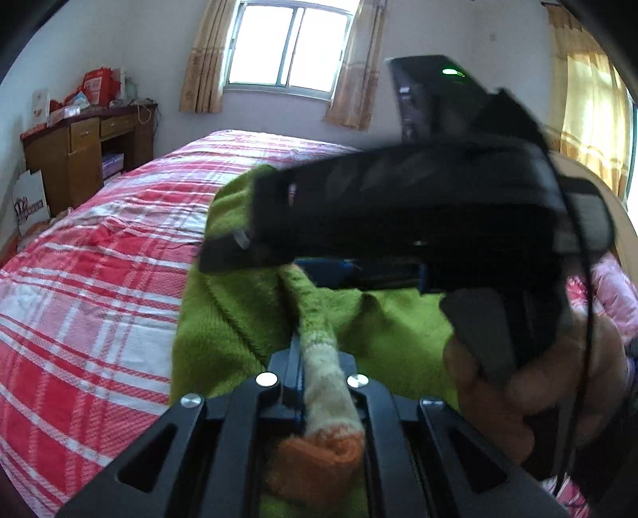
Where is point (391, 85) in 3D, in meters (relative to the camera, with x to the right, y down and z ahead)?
(0.682, -1.594, 1.554)

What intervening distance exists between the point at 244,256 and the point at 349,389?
62 millimetres

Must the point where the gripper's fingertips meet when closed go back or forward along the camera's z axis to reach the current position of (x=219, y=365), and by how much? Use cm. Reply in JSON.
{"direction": "back", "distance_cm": 3.1}

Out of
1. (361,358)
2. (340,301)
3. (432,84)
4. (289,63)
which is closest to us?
(432,84)

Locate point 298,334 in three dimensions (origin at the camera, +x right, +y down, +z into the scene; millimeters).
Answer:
(-7, 30, 113)

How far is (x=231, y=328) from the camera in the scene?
11.2 centimetres

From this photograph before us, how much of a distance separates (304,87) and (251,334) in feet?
7.138

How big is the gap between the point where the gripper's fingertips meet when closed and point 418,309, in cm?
10.2

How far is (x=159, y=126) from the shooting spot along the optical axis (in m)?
1.536

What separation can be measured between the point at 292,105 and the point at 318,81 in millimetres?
331

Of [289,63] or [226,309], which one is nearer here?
[226,309]

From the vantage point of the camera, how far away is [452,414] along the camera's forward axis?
0.060 metres

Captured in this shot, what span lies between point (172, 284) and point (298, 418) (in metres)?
0.149

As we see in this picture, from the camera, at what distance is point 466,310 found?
7.1cm

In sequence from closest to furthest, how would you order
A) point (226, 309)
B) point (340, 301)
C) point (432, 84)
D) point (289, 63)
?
point (432, 84)
point (226, 309)
point (340, 301)
point (289, 63)

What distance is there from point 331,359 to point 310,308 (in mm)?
33

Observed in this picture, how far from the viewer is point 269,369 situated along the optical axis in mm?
92

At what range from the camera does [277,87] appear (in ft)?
5.197

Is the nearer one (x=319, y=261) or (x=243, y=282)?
(x=243, y=282)

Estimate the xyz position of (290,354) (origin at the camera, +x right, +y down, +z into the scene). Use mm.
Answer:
(-9, 36, 101)

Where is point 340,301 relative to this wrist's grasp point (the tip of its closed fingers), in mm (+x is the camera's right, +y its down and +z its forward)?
(20, -14, 38)

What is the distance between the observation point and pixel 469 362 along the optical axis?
6.8 cm

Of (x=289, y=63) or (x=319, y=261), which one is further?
(x=289, y=63)

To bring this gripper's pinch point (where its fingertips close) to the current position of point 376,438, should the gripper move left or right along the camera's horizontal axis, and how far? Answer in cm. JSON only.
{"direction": "right", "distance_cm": 1.9}

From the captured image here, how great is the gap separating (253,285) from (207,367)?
50mm

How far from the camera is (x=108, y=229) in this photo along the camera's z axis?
19.0 cm

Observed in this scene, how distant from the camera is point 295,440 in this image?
6.6 cm
